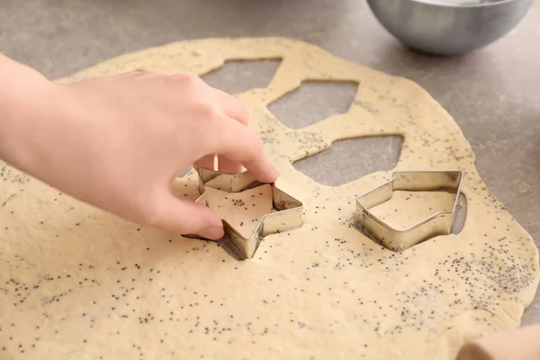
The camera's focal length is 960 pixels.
Could you estimate how much farther the point at (476, 31) is from the camera than the cookie cutter in hand at (265, 222)?
by 11.1 centimeters
What's the range from the camera to the point at (142, 157)?
Approximately 46.5 centimeters.
distance from camera to the point at (47, 222)?
About 54.7 centimeters from the camera.
the depth at the point at (381, 45)?
It's roughly 71.4 centimeters from the lens.
Checking: how far is the cookie cutter in hand at (265, 222) from the point at (142, 157)?
Roughly 9.4 centimeters in a straight line.
